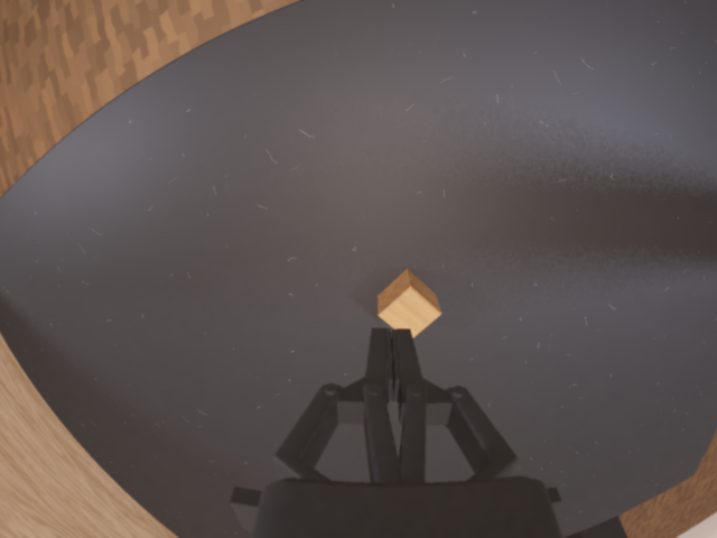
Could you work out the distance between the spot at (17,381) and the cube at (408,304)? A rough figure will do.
21 inches
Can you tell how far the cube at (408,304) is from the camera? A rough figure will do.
9 inches
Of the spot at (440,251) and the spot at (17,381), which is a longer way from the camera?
the spot at (17,381)
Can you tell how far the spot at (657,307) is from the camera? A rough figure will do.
11 inches
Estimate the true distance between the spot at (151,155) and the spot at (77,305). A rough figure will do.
7 inches
